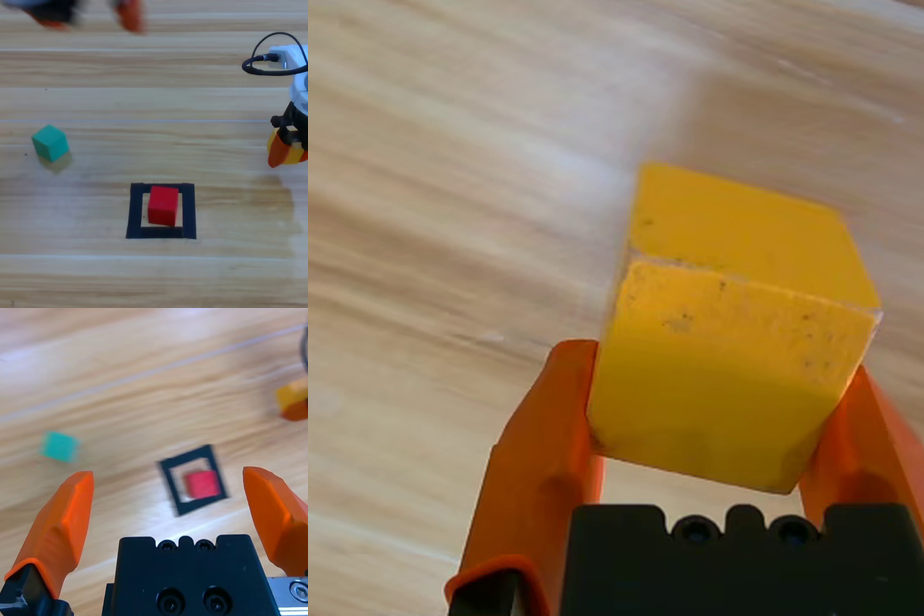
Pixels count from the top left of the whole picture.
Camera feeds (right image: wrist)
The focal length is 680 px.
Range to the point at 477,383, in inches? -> about 8.3 in
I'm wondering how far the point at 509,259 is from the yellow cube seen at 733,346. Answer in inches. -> about 3.8 in
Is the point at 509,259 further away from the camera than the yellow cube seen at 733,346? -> yes
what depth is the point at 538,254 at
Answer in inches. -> about 7.4 in
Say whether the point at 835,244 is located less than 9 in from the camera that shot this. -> yes
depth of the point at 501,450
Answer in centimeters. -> about 11.0 cm
